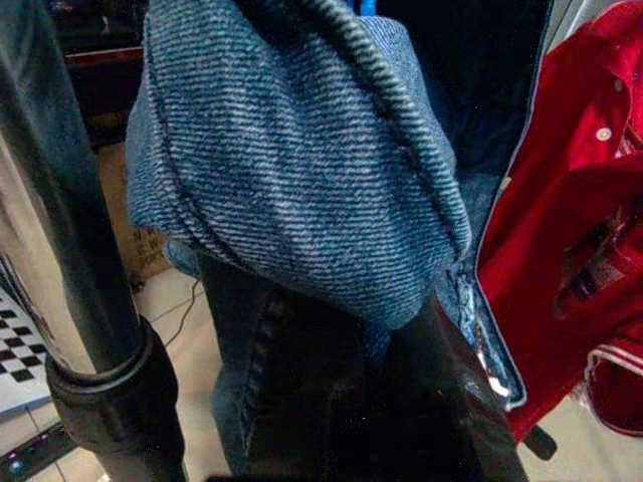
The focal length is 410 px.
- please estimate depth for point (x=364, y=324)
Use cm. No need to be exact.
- 7 centimetres.
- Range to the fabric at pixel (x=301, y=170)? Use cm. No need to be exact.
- 6 centimetres.
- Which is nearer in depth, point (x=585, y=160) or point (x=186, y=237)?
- Point (x=186, y=237).
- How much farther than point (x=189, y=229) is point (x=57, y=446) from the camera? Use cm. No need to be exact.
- 71 centimetres.
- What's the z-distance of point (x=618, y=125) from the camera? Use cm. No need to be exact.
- 39 centimetres.
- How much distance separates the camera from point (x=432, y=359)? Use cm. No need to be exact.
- 6 centimetres.
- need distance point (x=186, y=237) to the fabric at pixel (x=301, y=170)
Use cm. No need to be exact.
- 2 centimetres.
